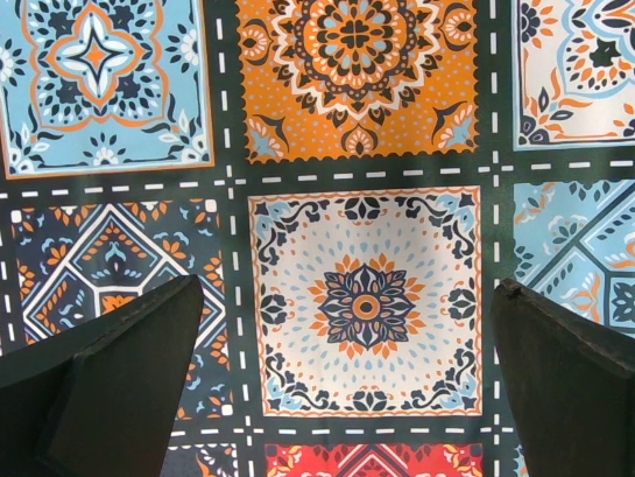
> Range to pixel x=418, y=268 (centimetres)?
Around 22.1 cm
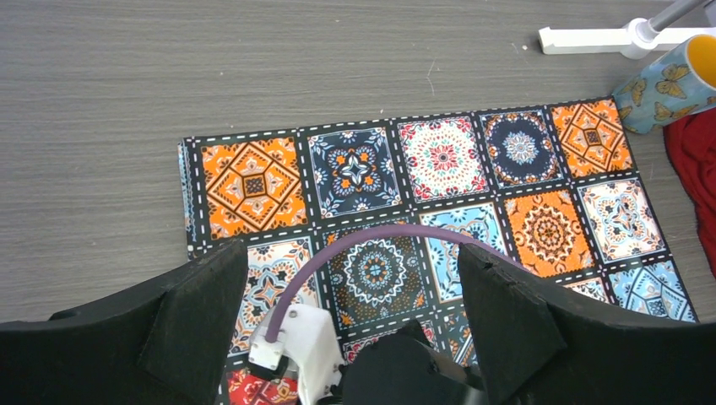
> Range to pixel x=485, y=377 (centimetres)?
Around 11.6 cm
